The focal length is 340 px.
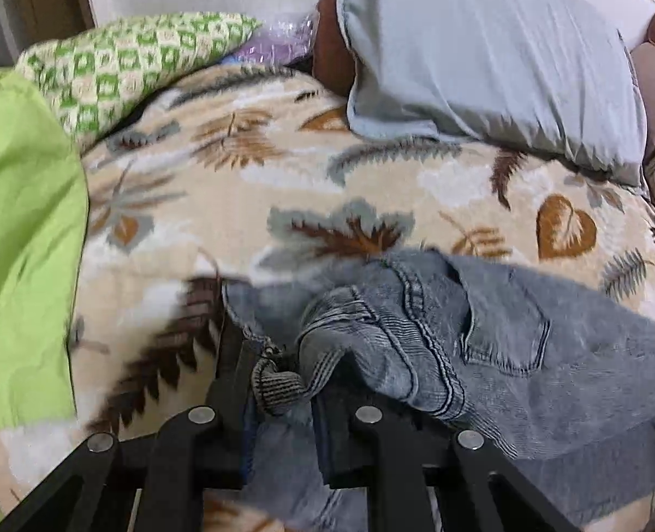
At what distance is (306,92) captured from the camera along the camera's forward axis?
1.704 ft

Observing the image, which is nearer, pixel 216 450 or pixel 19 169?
pixel 216 450

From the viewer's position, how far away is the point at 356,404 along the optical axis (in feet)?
0.270

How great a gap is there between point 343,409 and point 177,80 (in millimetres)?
607

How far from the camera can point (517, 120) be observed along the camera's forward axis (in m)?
0.418

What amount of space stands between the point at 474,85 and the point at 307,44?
34.9 cm

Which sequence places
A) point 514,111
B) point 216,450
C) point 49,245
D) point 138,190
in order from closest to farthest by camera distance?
point 216,450, point 49,245, point 138,190, point 514,111

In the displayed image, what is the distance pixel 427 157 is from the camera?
1.441 feet

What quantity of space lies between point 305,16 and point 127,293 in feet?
2.202

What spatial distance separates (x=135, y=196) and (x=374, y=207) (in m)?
0.284

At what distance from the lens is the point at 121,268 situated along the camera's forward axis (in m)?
0.285

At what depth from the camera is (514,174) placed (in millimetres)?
437

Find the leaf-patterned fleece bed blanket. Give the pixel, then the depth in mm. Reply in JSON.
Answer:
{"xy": [355, 191], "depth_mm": 383}

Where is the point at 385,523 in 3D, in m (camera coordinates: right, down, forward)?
(0.012, 0.044, 0.045)

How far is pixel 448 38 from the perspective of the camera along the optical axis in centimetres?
39.7

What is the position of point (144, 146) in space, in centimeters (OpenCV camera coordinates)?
(-25.6, -17.2, 40.4)

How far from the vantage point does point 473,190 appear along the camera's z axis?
408 mm
